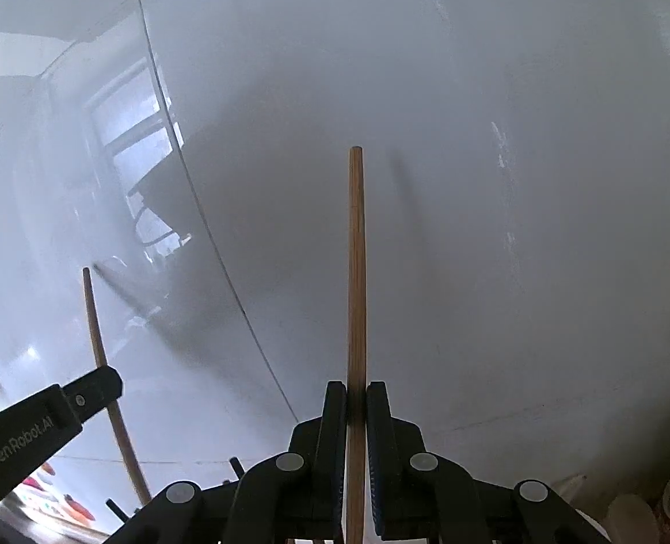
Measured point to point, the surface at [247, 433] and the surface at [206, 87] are 208 mm apart.
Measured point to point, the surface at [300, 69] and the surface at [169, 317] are 149 mm apart.
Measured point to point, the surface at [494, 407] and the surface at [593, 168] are 146 mm apart.
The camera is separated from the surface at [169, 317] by 190 mm.
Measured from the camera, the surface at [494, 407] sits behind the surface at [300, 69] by 48 mm.
